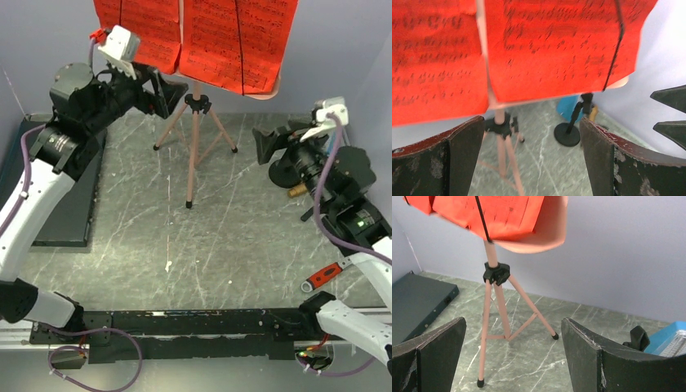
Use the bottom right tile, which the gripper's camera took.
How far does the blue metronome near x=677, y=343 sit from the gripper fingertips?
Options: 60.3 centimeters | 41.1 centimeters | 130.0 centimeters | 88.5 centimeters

41.1 centimeters

